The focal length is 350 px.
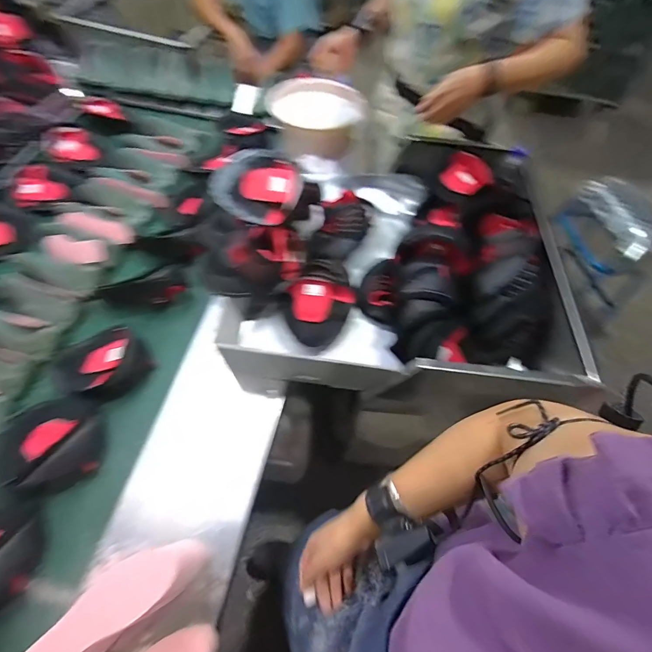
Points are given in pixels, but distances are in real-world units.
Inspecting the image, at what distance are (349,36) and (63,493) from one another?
1343mm

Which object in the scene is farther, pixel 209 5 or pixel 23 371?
pixel 209 5

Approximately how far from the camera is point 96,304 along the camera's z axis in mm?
920

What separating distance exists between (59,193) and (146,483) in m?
0.898

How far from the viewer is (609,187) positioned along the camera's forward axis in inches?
55.13

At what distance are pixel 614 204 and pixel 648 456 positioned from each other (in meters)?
1.657

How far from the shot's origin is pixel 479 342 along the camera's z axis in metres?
0.782

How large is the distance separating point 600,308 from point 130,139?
220.6cm

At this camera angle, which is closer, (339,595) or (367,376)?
(339,595)

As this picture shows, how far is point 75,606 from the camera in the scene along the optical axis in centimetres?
51.0

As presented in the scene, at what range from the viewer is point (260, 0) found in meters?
1.533

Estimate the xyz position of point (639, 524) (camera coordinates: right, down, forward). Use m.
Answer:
(0.130, 0.083, 0.142)

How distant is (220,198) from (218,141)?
660mm

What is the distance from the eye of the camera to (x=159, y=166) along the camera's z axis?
1.174 metres

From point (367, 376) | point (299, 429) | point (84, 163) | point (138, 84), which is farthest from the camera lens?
point (138, 84)

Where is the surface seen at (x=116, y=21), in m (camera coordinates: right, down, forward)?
(-1.198, -1.739, 2.065)

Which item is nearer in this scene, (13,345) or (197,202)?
(13,345)

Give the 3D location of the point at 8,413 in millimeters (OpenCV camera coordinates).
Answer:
(-652, 181, 727)

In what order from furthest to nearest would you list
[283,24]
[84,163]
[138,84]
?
[283,24] → [138,84] → [84,163]

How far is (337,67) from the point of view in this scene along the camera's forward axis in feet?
3.556

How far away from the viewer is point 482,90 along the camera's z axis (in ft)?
2.661

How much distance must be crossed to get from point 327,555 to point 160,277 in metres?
0.694

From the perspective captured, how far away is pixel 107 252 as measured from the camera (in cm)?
94.6
